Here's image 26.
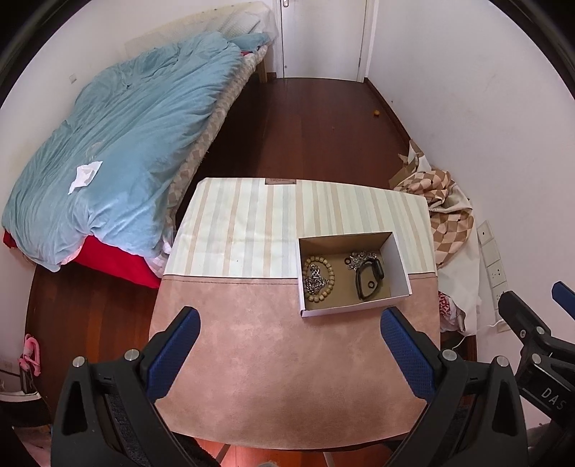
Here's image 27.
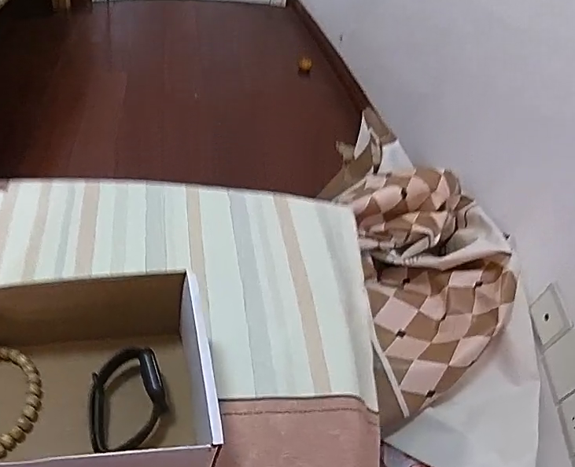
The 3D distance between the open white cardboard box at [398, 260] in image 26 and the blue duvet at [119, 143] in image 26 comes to 69.4 cm.
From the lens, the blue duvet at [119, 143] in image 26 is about 39.9 cm away.
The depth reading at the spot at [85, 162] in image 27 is 117.3 cm.
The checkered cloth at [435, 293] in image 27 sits 78.5 cm from the camera.
